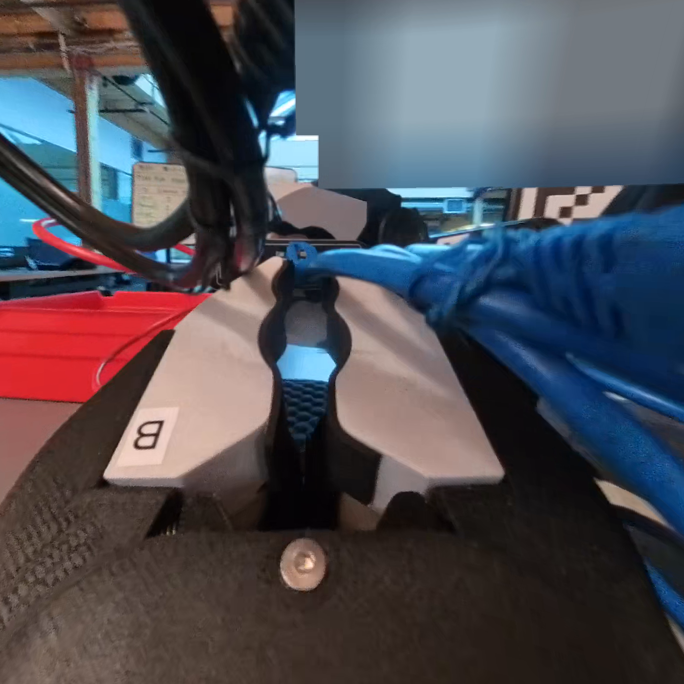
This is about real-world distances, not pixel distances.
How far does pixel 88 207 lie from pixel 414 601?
0.296ft

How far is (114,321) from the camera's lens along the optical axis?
376 millimetres

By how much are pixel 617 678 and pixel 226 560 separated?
0.043m

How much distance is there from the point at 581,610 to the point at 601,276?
0.046m

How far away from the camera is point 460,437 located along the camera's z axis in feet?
0.243

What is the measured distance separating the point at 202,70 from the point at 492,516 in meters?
0.074

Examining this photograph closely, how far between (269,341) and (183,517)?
1.77 inches

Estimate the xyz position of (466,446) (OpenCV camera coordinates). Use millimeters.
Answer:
(21, 17, 73)

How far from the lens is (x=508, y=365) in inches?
3.36

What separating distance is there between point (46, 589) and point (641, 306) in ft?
0.299

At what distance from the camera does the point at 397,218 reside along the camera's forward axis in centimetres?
23.4

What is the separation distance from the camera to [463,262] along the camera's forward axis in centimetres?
8.4

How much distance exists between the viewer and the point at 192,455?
68mm

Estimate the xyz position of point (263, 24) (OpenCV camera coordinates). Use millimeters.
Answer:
(-13, -52, 57)

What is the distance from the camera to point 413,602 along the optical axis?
0.169 feet

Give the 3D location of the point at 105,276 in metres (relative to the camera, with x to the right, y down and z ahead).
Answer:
(-1.812, -0.520, 2.810)

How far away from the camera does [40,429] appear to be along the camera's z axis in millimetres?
349

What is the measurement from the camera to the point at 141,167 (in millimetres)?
1410
